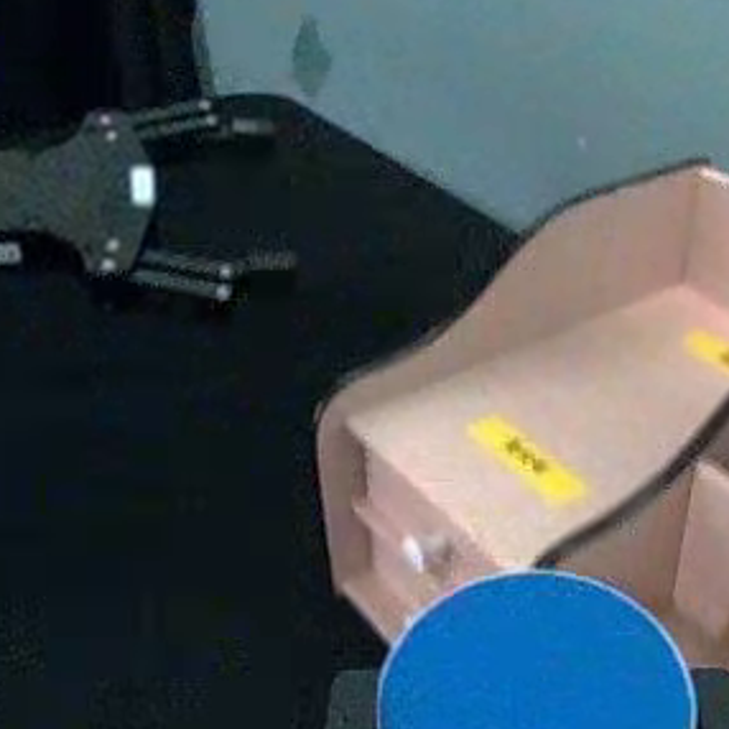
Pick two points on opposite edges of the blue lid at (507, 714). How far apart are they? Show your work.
Actual size ≈ 4.6 cm
Opposite edges: (381, 714), (694, 714)
Size in the image = 694 - 381 = 313 px
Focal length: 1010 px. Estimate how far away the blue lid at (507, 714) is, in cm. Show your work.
Depth = focal length · actual size / size in the image = 1010 · 4.6 / 313 = 14.8 cm
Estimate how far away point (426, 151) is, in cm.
73.9
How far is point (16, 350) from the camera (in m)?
0.542
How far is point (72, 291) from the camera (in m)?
0.597
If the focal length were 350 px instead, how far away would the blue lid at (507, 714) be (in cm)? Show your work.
Depth = focal length · actual size / size in the image = 350 · 4.6 / 313 = 5.1 cm
